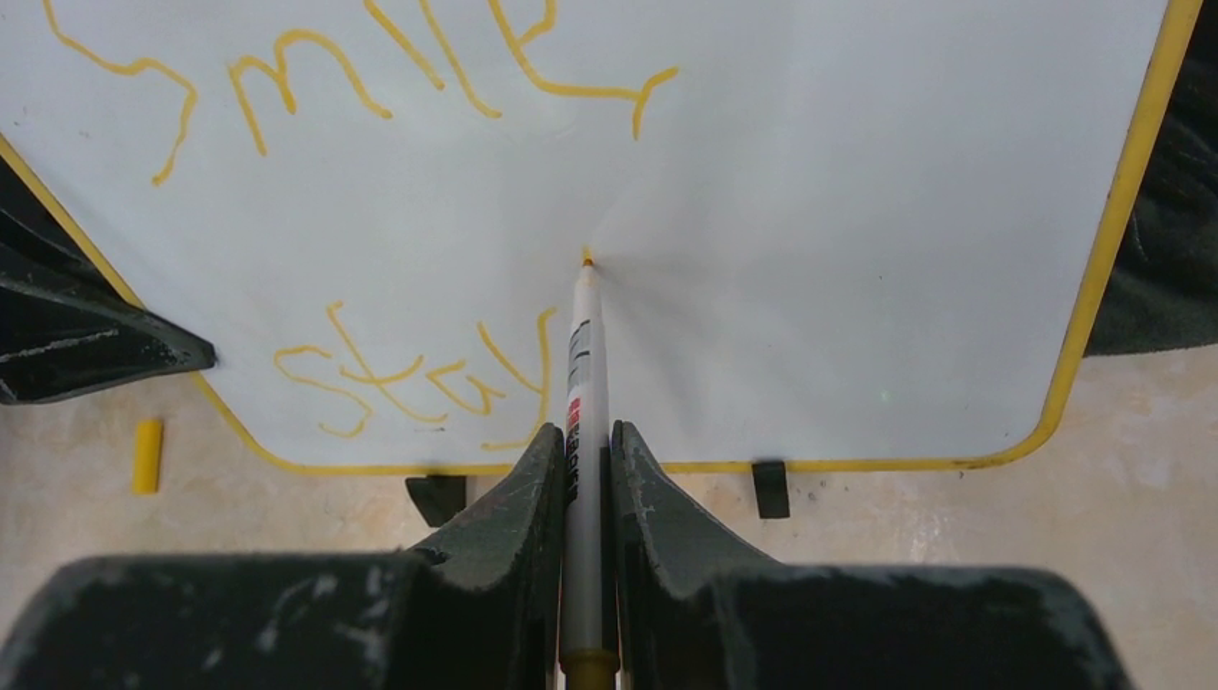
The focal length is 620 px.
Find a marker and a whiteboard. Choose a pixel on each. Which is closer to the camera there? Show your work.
Marker: at (589, 592), depth ≈ 10.2 cm
Whiteboard: at (341, 173), depth ≈ 20.1 cm
Compare the depths: 10.2 < 20.1
Answer: marker
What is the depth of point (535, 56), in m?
0.173
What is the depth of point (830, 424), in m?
0.246
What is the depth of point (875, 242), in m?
0.203
